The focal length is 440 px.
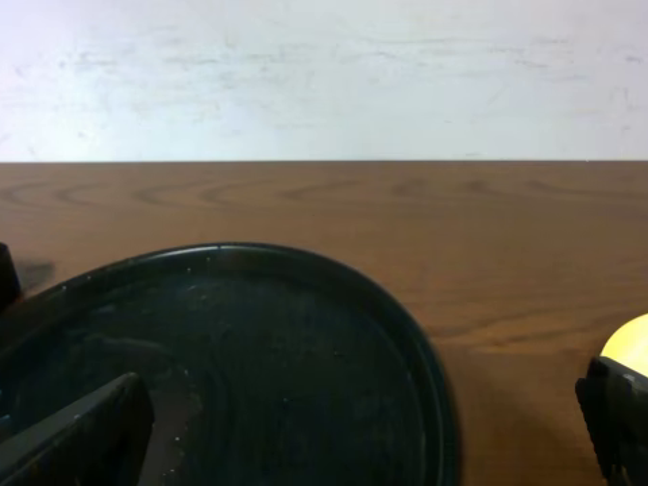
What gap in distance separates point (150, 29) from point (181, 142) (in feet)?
0.489

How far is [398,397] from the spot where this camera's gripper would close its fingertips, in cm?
20.1

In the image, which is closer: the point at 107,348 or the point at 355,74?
the point at 107,348

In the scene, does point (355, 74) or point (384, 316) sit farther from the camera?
point (355, 74)

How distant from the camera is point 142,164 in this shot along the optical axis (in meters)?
0.656

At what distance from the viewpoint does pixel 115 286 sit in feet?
1.301

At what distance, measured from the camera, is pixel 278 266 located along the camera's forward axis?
39.5 cm

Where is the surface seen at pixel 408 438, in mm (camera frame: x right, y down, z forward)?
(50, 115, 255)

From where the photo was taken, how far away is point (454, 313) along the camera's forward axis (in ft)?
1.126

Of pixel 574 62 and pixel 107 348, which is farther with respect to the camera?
pixel 574 62

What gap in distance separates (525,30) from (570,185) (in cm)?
19.1

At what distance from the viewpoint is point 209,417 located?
11.06 inches

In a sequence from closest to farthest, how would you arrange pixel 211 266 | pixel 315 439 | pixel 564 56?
pixel 315 439 < pixel 211 266 < pixel 564 56

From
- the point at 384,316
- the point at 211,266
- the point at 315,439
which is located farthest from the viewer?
the point at 211,266

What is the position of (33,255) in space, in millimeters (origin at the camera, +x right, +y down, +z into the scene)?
(-297, 13, 467)

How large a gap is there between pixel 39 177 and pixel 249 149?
29.7 centimetres

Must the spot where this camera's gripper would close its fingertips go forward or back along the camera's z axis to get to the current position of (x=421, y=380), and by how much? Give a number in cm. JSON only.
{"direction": "forward", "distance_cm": 18.7}

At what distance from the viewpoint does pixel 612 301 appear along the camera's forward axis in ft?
1.111

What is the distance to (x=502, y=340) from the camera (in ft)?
1.034

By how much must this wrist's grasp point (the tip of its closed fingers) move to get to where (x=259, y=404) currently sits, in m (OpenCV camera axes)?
(-0.047, 0.070, 0.191)

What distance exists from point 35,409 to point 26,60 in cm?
51.7

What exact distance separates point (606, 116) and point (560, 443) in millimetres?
457

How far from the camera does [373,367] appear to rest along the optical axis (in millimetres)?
301

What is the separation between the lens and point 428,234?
17.47 inches

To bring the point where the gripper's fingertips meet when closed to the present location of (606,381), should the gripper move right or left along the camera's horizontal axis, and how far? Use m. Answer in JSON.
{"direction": "right", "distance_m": 0.050}

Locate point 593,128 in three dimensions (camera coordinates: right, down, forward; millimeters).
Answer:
(350, -148, 541)

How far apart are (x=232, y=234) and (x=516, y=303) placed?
28.9cm
